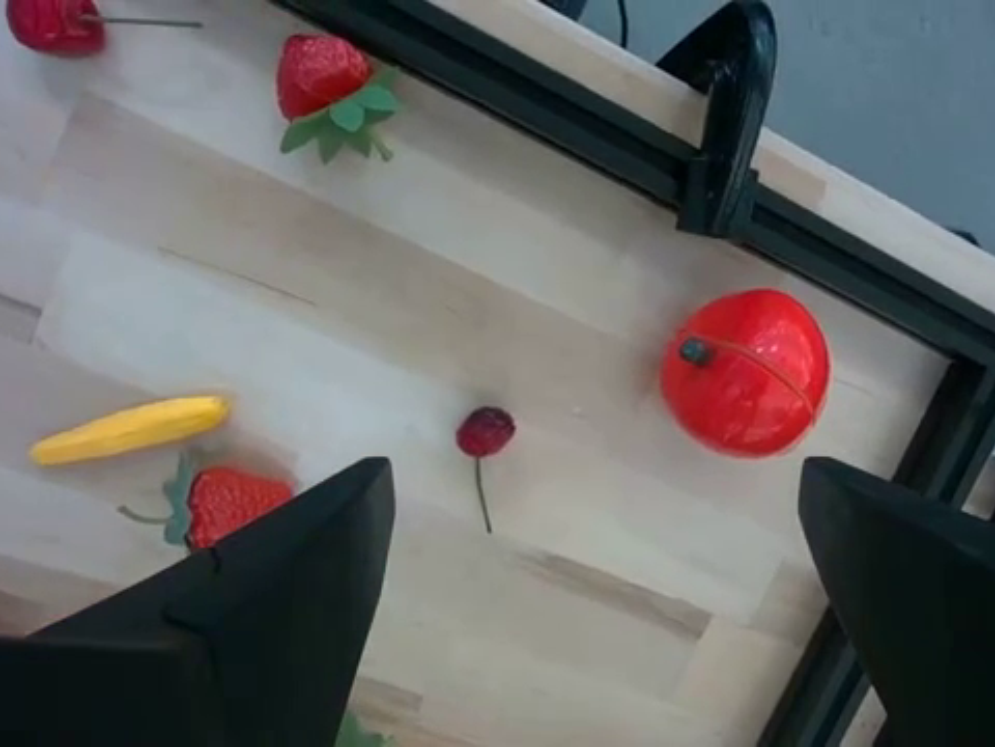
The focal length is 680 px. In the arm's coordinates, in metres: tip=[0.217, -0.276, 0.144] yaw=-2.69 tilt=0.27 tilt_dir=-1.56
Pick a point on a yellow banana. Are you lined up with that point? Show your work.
Yellow banana: pixel (129, 432)
Spot straight below the gripper: (532, 373)
Offset right in the image ≈ -0.140 m
Offset up in the image ≈ -0.018 m
Image right, in the arm's axes = (cos(yaw), sin(yaw)) = (cos(-2.69), sin(-2.69)) = (-0.900, -0.436)
Image up, in the arm's axes = (-sin(yaw), cos(yaw)) = (0.436, -0.900)
Move = offset right × image right + offset up × image up = -0.140 × (-0.900, -0.436) + (-0.018) × (0.436, -0.900) = (0.118, 0.077) m
Target = tip + move = (0.217, -0.276) + (0.118, 0.077) = (0.335, -0.199) m
Distance to move = √(0.118² + 0.077²) = 0.141 m
Lined up (within 0.02 m)? 0.141 ≥ 0.02, so no
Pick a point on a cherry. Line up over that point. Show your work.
Cherry: pixel (486, 432)
Spot straight below the gripper: (532, 373)
Offset right in the image ≈ -0.018 m
Offset up in the image ≈ -0.018 m
Image right, in the arm's axes = (cos(yaw), sin(yaw)) = (cos(-2.69), sin(-2.69)) = (-0.900, -0.436)
Image up, in the arm's axes = (-sin(yaw), cos(yaw)) = (0.436, -0.900)
Move = offset right × image right + offset up × image up = -0.018 × (-0.900, -0.436) + (-0.018) × (0.436, -0.900) = (0.008, 0.024) m
Target = tip + move = (0.217, -0.276) + (0.008, 0.024) = (0.225, -0.252) m
Distance to move = √(0.008² + 0.024²) = 0.025 m
Lined up before moving (within 0.02 m)? 0.025 ≥ 0.02, so no
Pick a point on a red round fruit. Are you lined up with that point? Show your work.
Red round fruit: pixel (745, 372)
Spot straight below the gripper: (532, 373)
Offset right in the image ≈ 0.066 m
Offset up in the image ≈ 0.006 m
Image right, in the arm's axes = (cos(yaw), sin(yaw)) = (cos(-2.69), sin(-2.69)) = (-0.900, -0.436)
Image up, in the arm's axes = (-sin(yaw), cos(yaw)) = (0.436, -0.900)
Move = offset right × image right + offset up × image up = 0.066 × (-0.900, -0.436) + 0.006 × (0.436, -0.900) = (-0.057, -0.034) m
Target = tip + move = (0.217, -0.276) + (-0.057, -0.034) = (0.160, -0.310) m
Distance to move = √((-0.057)² + (-0.034)²) = 0.066 m
Lined up (within 0.02 m)? 0.066 ≥ 0.02, so no
